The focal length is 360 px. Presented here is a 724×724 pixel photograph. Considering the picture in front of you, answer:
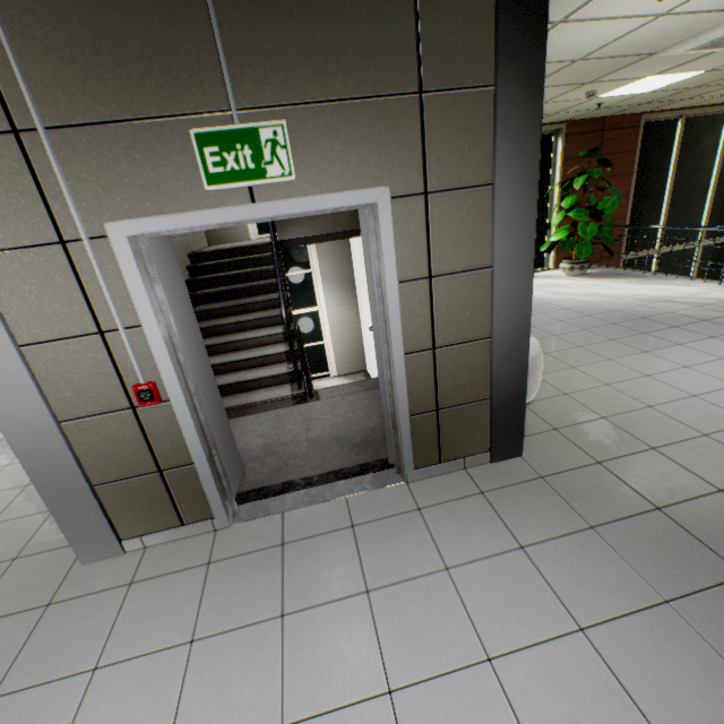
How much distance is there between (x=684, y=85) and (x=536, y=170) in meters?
6.86

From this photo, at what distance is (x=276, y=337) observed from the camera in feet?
16.2

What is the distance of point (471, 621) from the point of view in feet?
6.31

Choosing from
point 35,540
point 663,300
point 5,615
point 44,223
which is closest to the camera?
point 44,223

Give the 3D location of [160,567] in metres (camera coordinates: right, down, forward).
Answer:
(-1.39, 1.41, 2.48)

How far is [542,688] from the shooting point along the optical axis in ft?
5.35

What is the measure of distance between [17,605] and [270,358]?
307 cm

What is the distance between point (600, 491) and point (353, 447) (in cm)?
199

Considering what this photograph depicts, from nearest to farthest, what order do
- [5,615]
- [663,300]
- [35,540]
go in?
[5,615]
[35,540]
[663,300]

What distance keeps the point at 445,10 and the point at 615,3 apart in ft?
6.90

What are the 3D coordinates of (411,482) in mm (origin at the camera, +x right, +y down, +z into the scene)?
(398, 975, 2930)

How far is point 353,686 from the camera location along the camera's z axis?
173cm

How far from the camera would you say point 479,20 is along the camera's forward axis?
6.26 ft

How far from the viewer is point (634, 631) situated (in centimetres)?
179

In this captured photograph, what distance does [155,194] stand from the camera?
190cm

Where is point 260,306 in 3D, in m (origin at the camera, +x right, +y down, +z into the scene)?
(-1.49, -0.83, 5.34)

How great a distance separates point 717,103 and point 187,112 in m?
12.6

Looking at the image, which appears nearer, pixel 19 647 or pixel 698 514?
pixel 19 647

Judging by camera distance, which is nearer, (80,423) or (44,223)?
(44,223)

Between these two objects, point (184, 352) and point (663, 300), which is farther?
point (663, 300)

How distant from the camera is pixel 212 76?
1771 mm

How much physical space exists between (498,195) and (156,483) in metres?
2.94

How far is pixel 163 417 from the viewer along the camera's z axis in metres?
2.35
